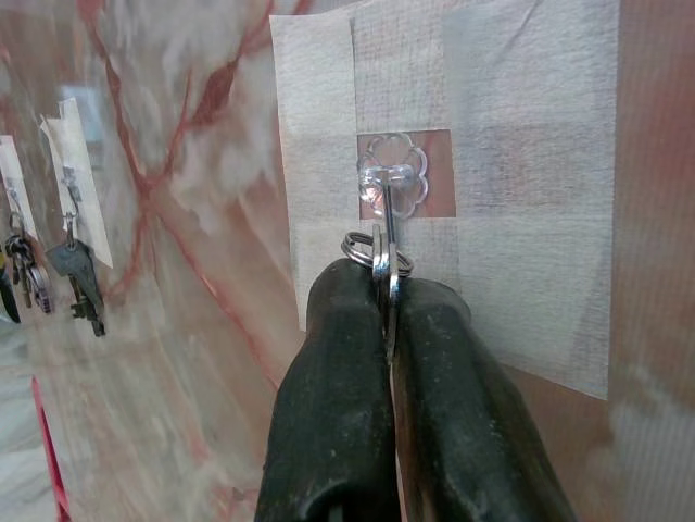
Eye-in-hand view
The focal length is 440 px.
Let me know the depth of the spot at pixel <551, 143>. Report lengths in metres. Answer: 0.089 m
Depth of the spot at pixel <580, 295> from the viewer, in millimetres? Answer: 92 mm
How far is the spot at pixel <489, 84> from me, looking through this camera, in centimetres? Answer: 9.5 cm
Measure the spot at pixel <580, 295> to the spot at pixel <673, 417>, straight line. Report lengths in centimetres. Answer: 2.9 cm
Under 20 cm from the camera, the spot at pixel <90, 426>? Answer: no
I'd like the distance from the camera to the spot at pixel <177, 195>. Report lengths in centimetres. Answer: 20.9 cm
